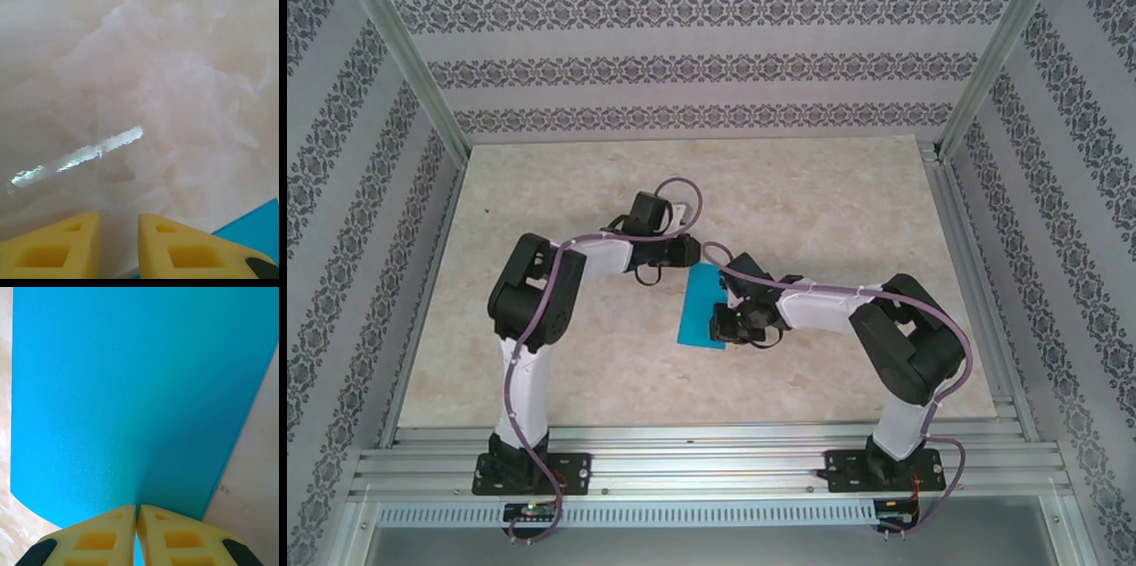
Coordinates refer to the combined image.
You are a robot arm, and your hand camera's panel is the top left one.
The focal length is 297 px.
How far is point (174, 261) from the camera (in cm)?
7.2
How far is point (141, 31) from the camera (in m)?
0.117
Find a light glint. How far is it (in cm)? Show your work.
Position in the image: (77, 156)
Opposite edges: (11, 182), (143, 132)
Apparent size = sqrt((143 - 11)^2 + (182 - 132)^2) = 141 px
True size ≈ 4.9 cm
Distance = focal length * true size / apparent size = 297 * 4.9 / 141 = 10.3 cm
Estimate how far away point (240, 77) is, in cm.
14.1
